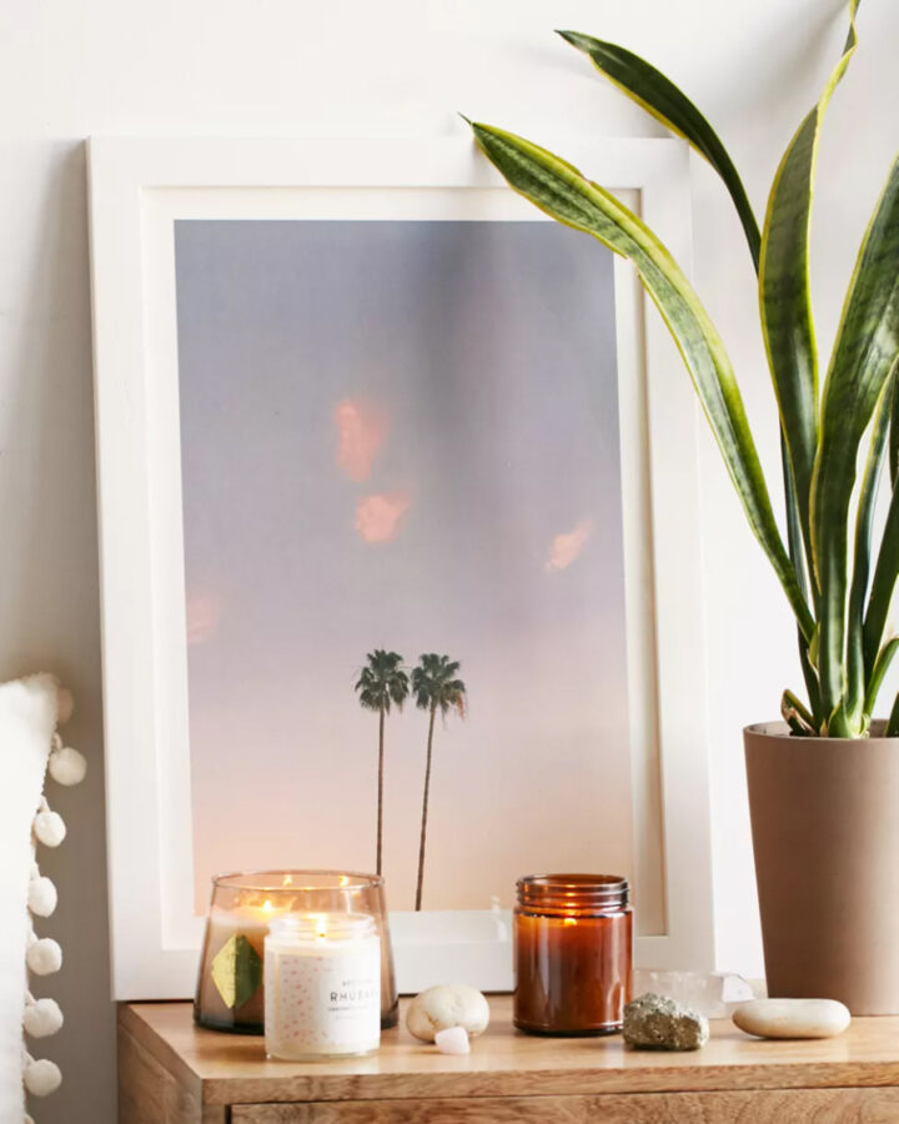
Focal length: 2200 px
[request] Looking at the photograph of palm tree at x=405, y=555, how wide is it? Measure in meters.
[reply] The true width of the photograph of palm tree at x=405, y=555 is 0.28 meters.
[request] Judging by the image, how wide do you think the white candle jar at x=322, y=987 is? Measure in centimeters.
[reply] The white candle jar at x=322, y=987 is approximately 6 centimeters in width.
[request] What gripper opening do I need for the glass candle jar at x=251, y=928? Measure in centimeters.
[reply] The glass candle jar at x=251, y=928 is roughly 12 centimeters across.
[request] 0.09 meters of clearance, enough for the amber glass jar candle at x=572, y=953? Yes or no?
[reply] Yes.
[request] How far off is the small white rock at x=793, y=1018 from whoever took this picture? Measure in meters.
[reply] The distance between the lens and the small white rock at x=793, y=1018 is 1.21 meters.
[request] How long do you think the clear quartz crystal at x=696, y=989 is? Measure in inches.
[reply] From one end to the other, the clear quartz crystal at x=696, y=989 is roughly 3 inches.
